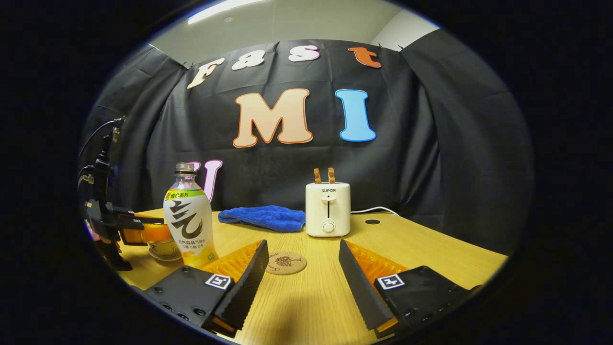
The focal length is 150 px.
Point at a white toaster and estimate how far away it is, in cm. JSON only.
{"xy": [326, 195], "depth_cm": 42.3}
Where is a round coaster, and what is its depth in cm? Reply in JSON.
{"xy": [286, 261], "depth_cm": 28.4}
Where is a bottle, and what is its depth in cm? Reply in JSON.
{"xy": [188, 216], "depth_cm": 14.0}
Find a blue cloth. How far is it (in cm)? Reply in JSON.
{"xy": [278, 218], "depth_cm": 50.9}
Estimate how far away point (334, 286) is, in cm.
19.4
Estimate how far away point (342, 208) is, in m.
0.416
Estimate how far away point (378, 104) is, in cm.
65.4
